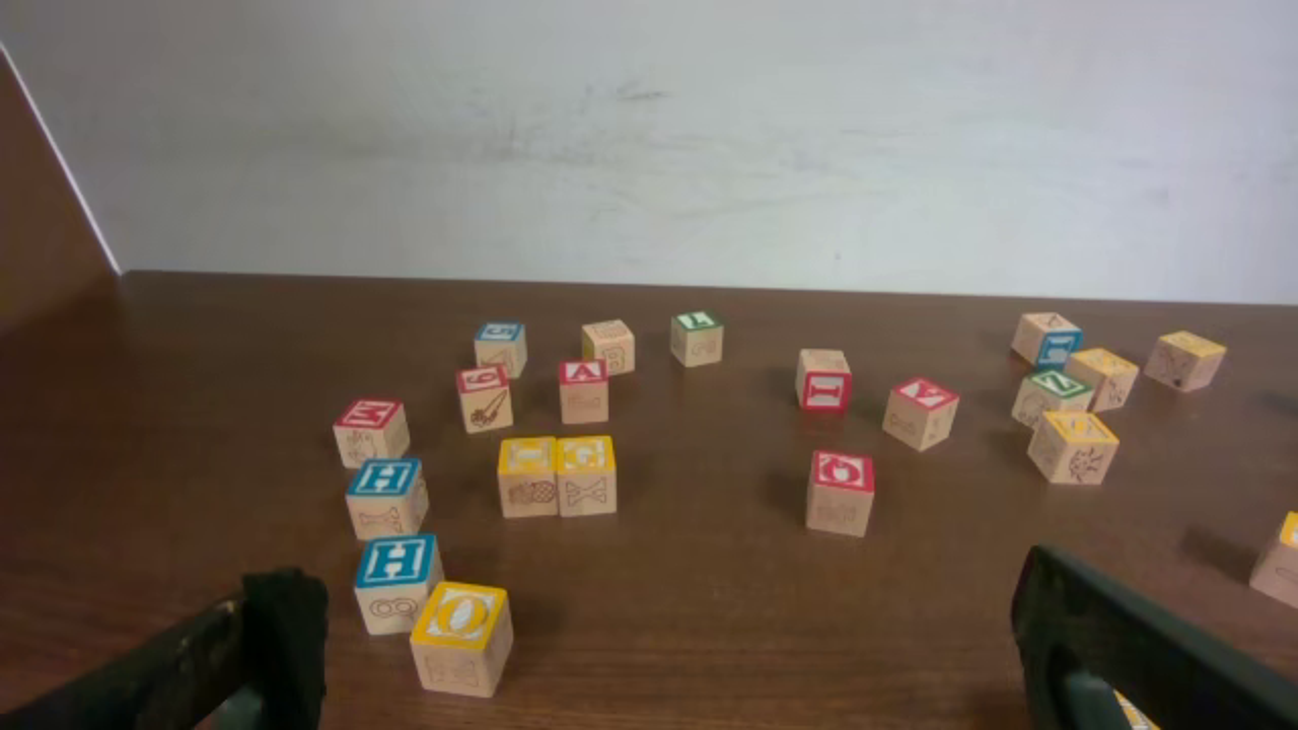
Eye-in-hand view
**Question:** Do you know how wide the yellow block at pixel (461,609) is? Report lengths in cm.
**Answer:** Approx. 3.1 centimeters

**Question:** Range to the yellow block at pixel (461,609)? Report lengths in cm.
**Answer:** Approx. 26.3 centimeters

